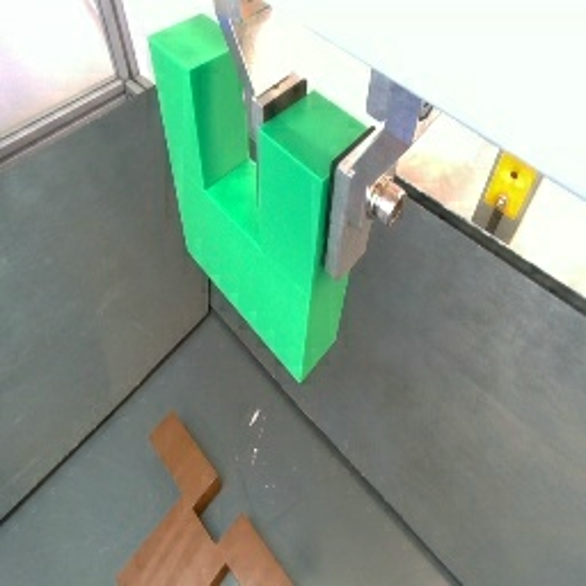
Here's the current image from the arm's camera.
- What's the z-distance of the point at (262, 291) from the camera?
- About 182 millimeters.
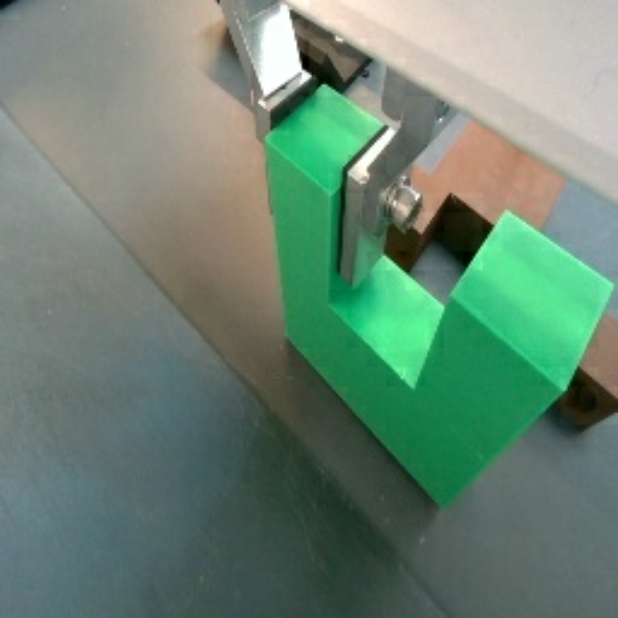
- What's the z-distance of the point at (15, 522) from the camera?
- About 98 millimeters.
